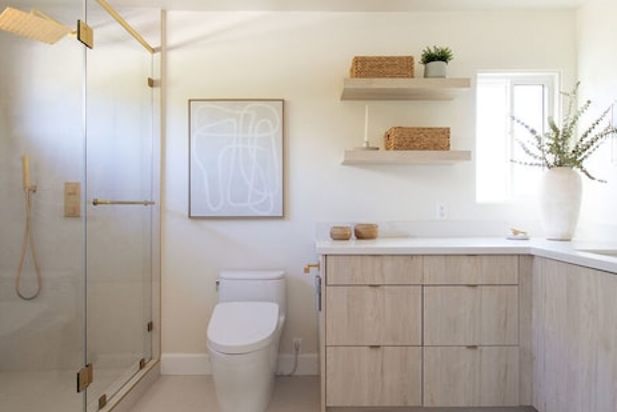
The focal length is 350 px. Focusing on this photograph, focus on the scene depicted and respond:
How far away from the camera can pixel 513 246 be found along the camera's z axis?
1.82m

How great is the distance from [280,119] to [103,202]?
116 centimetres

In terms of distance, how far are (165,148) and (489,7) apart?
232 centimetres

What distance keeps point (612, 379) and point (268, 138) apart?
2056mm

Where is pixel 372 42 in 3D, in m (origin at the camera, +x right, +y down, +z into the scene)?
(0.43, -1.10, 2.38)

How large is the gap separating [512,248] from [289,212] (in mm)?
1313

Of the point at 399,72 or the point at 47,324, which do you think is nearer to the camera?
the point at 47,324

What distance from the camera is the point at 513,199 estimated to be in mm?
2404

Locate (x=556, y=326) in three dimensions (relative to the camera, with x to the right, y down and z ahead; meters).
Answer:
(1.13, 0.54, 1.59)

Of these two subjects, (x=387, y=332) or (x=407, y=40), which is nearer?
(x=387, y=332)

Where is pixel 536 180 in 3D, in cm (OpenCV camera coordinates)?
(158, -17, 243)

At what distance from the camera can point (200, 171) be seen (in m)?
2.36

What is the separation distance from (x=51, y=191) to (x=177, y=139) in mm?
844

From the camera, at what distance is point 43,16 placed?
167 cm

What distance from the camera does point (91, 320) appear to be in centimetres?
188

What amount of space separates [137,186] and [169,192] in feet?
0.70

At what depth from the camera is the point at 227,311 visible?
203 cm

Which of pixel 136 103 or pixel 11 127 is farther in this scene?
pixel 136 103

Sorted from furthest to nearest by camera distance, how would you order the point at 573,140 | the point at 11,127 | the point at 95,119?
the point at 573,140 > the point at 95,119 > the point at 11,127

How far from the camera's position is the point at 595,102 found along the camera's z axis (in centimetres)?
220

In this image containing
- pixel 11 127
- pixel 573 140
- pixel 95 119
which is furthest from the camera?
pixel 573 140

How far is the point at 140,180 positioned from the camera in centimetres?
226

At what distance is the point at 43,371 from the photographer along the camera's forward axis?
1.64 m
